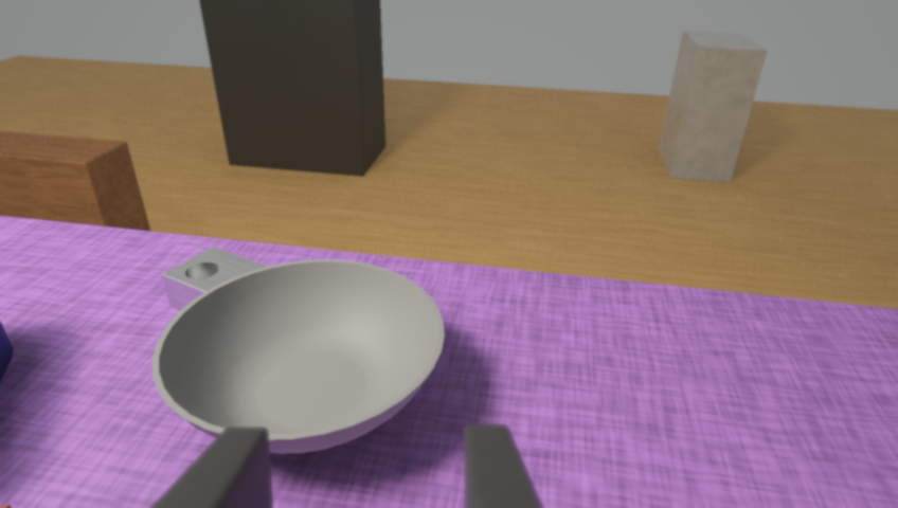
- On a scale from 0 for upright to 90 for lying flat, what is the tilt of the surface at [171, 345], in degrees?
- 22 degrees
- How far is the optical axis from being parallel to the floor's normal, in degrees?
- 60 degrees
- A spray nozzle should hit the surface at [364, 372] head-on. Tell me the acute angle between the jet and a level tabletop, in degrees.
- 87 degrees
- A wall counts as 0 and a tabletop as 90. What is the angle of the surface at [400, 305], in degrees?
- 30 degrees
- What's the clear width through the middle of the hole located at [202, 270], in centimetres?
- 2.2 centimeters
